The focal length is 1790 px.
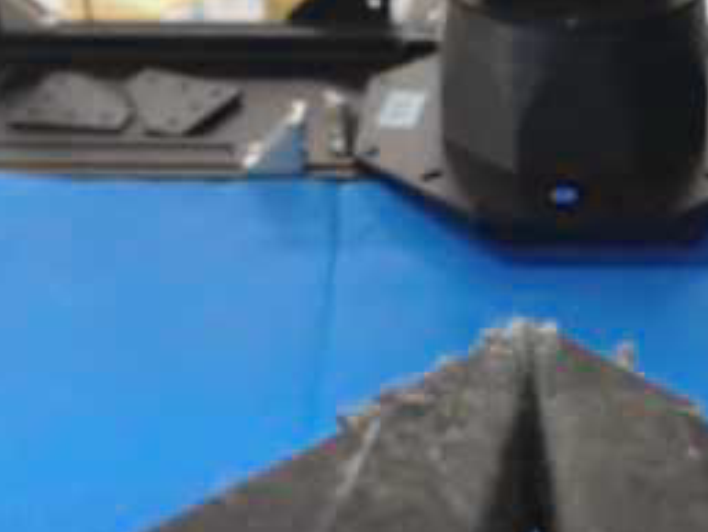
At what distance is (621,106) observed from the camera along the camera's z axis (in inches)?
29.58

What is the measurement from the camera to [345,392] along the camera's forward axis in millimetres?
675

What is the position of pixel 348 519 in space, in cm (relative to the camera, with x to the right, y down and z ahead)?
(0.0, 1.3, 9.5)

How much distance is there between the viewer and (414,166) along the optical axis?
2.615ft

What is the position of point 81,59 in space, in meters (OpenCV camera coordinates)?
(-0.145, -0.111, 0.985)

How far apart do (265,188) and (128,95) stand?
15.0 centimetres

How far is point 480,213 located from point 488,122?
4.5 cm

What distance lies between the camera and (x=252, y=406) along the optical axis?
2.202ft

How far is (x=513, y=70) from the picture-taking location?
750mm

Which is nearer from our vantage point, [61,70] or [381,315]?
[381,315]

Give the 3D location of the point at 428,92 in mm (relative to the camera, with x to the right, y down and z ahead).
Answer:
(36, -83, 864)

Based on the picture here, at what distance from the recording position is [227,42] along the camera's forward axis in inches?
38.23

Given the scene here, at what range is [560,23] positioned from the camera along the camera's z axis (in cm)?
73.2

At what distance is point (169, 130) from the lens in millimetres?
898

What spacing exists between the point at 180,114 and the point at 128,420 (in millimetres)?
279

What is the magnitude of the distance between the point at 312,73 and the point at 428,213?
191mm

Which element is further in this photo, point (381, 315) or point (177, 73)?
point (177, 73)

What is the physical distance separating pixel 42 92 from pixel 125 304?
0.25m

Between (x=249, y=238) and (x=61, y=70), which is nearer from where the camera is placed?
(x=249, y=238)

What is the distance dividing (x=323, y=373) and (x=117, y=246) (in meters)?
0.14

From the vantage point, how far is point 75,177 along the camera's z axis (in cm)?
85.2
